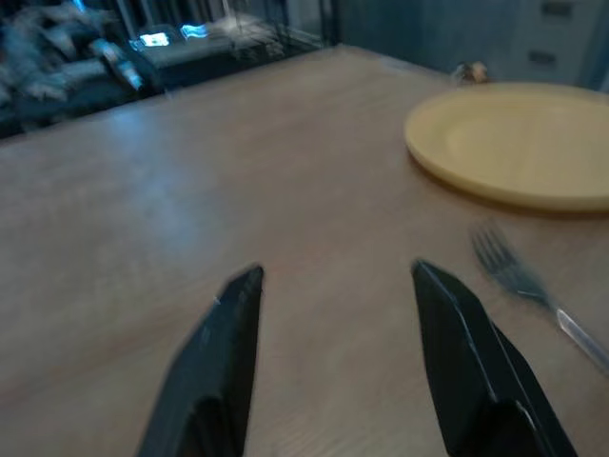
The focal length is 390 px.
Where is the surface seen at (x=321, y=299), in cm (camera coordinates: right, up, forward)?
(0.8, -4.2, 23.9)

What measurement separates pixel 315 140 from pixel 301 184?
3.19 inches

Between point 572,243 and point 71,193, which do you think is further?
point 71,193

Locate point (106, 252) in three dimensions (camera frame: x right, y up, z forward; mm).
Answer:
(-157, -18, 305)

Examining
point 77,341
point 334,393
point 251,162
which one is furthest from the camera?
point 251,162

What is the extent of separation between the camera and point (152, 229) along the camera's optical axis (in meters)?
0.32

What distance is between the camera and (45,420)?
201mm

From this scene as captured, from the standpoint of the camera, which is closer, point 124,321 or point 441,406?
point 441,406

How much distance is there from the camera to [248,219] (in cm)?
31.3

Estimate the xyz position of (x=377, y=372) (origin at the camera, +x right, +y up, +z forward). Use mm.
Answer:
(35, -72, 197)

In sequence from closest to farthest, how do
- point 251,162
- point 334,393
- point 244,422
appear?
point 244,422
point 334,393
point 251,162

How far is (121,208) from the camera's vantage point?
352 mm

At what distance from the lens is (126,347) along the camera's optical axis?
0.23m

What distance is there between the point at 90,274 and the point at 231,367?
25.9 centimetres

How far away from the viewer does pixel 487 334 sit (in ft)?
0.24

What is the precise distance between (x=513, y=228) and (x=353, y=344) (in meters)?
0.14

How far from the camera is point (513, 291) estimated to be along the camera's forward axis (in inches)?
8.83

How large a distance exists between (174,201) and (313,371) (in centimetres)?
21.4

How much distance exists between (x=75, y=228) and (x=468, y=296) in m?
0.35

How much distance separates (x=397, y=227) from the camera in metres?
0.28

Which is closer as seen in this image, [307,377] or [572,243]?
[307,377]

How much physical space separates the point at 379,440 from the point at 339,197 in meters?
0.19

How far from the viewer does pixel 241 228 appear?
0.30 metres
